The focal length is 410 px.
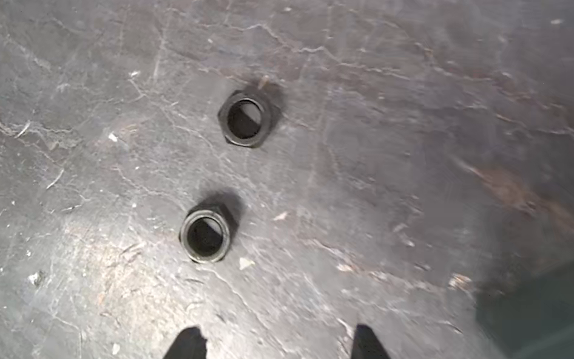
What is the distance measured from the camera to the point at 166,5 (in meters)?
0.169

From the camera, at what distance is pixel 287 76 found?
0.169 m

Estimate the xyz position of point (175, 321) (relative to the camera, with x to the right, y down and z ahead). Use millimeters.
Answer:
(-49, 56, 183)

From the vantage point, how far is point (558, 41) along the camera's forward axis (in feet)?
0.528

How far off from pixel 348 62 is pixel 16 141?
0.151 metres

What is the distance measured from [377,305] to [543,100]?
0.336 feet

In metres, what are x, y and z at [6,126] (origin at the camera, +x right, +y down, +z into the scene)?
(-0.127, -0.023, 0.179)

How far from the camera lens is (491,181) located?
169 mm

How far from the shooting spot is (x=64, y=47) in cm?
17.4

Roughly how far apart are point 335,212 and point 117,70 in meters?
0.110

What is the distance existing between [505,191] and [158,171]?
0.145m

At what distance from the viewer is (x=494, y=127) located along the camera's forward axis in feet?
0.546

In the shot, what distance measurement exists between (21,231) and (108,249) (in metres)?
0.041

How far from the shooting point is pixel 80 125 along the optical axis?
0.581ft

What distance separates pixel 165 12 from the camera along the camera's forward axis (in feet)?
0.556

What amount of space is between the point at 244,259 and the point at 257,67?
76 mm

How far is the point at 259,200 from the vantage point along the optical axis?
17.6cm

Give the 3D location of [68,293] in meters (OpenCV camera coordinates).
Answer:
(-0.097, 0.046, 0.185)
